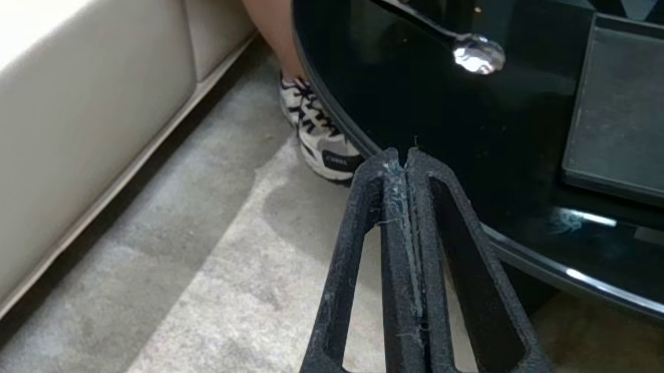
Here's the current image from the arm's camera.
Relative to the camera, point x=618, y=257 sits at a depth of 0.469 meters.
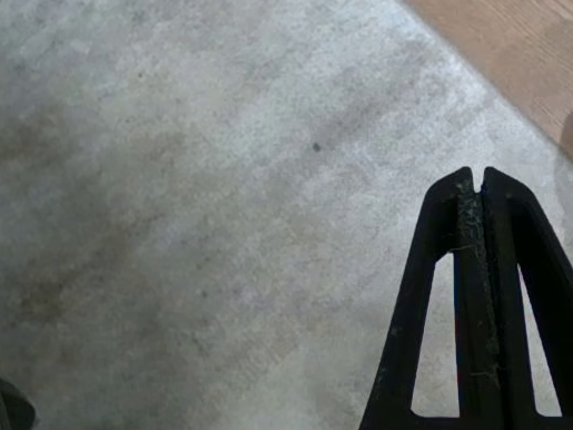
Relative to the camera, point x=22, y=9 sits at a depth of 0.938 meters.
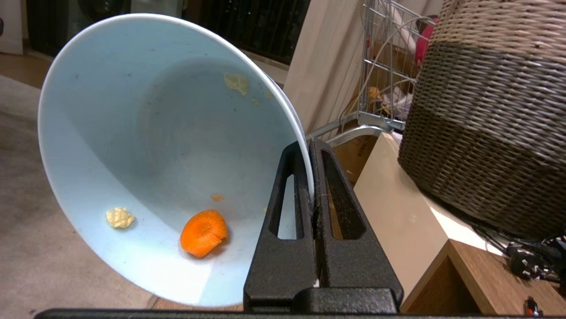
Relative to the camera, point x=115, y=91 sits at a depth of 0.139 meters.
